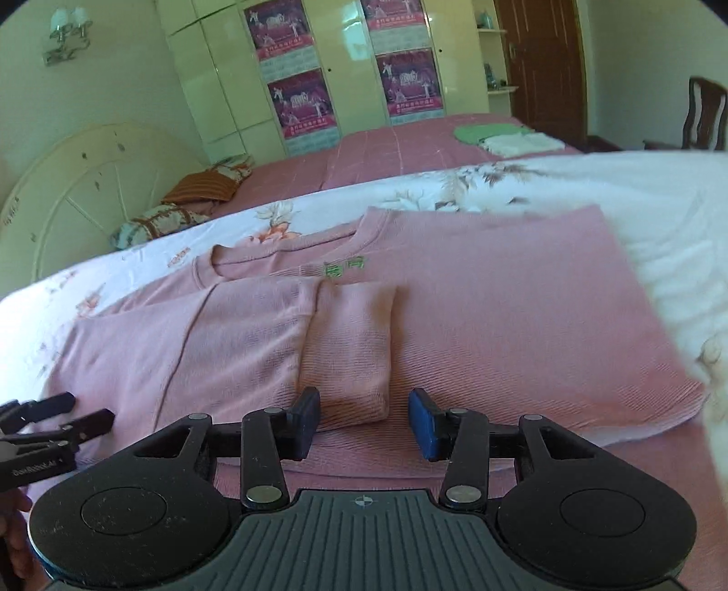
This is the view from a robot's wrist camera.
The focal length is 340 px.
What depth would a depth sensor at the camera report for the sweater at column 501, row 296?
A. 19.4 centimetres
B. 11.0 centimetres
A
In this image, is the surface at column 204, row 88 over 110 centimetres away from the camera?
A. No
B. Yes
B
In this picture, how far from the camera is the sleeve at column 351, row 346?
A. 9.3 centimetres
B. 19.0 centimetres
B
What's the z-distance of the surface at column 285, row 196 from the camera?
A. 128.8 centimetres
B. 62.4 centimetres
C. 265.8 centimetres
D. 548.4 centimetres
A
